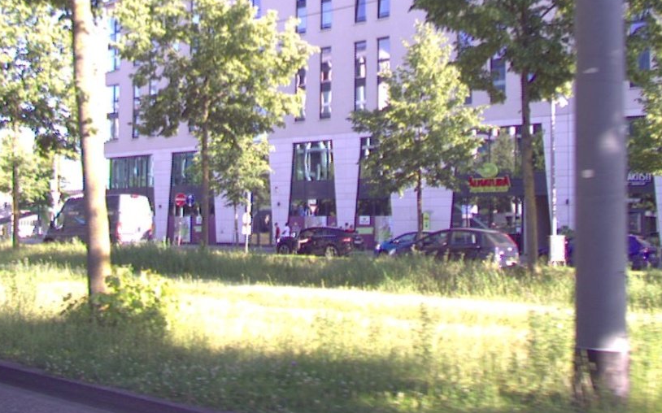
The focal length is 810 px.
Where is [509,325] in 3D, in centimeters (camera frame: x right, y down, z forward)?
(228, 149, 1070)

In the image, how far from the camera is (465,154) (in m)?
31.1

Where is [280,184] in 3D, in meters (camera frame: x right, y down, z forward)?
(-3.40, -1.43, 54.35)

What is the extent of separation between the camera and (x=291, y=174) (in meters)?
54.1

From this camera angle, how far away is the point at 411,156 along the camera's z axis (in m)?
33.1

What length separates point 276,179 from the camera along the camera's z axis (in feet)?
179

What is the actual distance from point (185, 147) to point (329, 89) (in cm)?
1392

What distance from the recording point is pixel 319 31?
5274 cm

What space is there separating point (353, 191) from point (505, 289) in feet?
117

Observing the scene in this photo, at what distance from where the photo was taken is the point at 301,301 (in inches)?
528

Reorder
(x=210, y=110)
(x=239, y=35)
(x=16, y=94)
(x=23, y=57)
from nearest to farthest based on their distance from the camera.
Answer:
(x=239, y=35), (x=210, y=110), (x=16, y=94), (x=23, y=57)

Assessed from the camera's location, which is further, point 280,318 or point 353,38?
point 353,38

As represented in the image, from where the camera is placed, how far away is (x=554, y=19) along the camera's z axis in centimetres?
1718

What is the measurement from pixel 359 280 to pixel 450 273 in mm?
1904

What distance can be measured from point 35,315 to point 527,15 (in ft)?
41.6

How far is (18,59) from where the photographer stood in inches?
1194

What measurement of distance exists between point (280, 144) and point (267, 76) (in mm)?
30909

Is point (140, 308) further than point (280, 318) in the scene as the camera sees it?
No

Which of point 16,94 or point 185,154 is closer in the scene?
point 16,94

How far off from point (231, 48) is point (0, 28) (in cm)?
1130

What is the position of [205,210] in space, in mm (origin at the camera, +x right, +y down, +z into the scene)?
(-3658, 133, 23235)

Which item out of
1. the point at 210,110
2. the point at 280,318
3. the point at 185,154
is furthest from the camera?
the point at 185,154

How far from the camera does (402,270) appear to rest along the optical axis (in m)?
17.8
